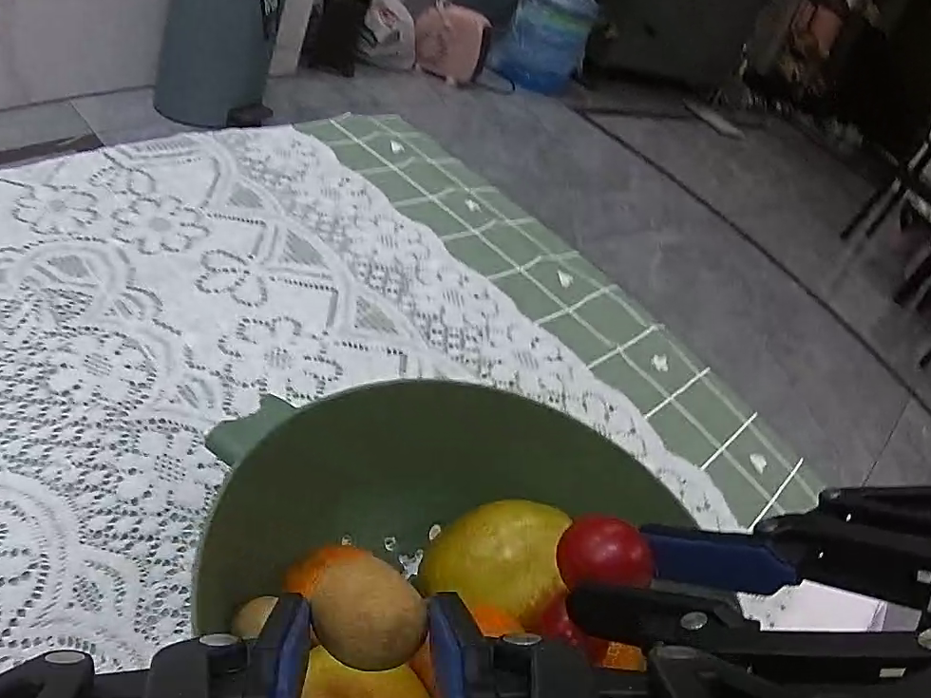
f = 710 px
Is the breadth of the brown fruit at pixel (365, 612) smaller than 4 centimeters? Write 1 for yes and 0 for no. 1
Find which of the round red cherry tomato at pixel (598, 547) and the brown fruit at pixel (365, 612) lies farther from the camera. Measured from the camera, the farther of the round red cherry tomato at pixel (598, 547) and the brown fruit at pixel (365, 612) is the round red cherry tomato.
